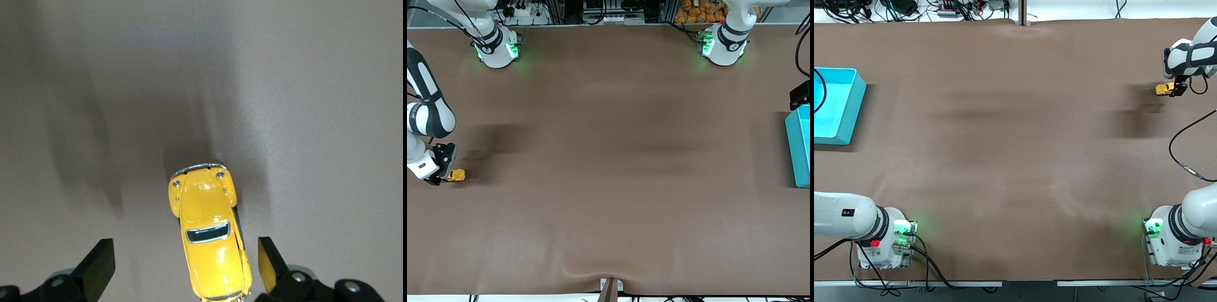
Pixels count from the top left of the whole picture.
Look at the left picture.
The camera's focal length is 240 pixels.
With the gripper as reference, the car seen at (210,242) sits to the right.
